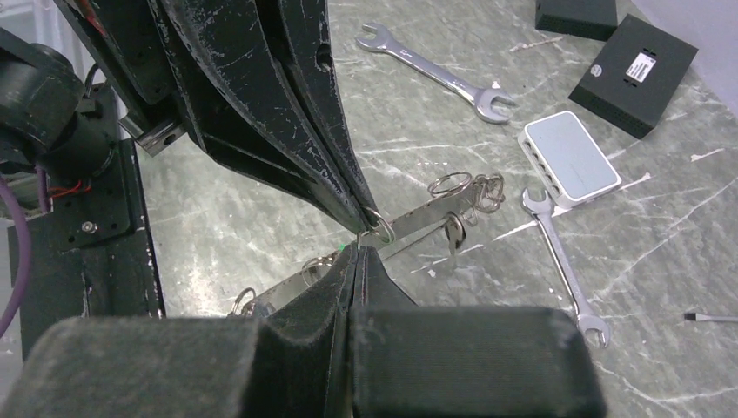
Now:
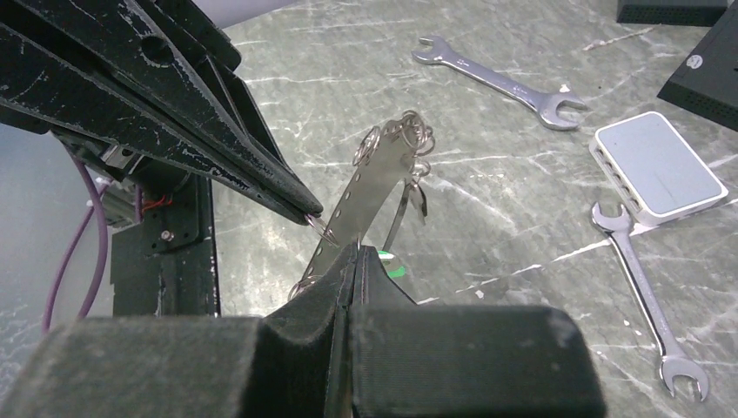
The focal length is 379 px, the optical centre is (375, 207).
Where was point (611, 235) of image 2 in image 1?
[537, 217]
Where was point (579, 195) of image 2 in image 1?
[511, 182]
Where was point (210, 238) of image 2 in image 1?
[143, 228]
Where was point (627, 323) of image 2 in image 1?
[551, 290]
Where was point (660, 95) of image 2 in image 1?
[570, 96]
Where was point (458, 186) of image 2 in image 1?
[407, 173]
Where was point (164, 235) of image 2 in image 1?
[85, 227]
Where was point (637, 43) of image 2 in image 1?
[551, 50]
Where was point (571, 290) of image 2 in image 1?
[508, 265]
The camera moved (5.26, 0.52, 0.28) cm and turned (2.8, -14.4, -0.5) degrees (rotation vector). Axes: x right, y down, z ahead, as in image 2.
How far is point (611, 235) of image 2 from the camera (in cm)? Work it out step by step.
Same point in image 1: (537, 217)
Lens distortion: small
Corrected for the turn = (537, 217) rotated by (-2.8, 14.4, 0.5) degrees = (667, 241)
Disparity in x = 667 - 611 = 56 px
Pixels from centre = 667 - 375 = 292 px
Depth = (focal length · move right - pixels from centre · move ahead) / disparity = (379 · 5.26 - 292 · 0.28) / 56 = (1993.54 - 81.76) / 56 = 1911.78 / 56 = 34.1 cm
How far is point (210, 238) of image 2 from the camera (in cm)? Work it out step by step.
Same point in image 1: (143, 228)
Lens distortion: small
Corrected for the turn = (143, 228) rotated by (-2.8, 14.4, 0.5) degrees = (258, 242)
Disparity in x = 258 - 210 = 48 px
Pixels from centre = 258 - 375 = -117 px
Depth = (focal length · move right - pixels from centre · move ahead) / disparity = (379 · 5.26 - (-117) · 0.28) / 48 = (1993.54 - (-32.76)) / 48 = 2026.3 / 48 = 42.2 cm
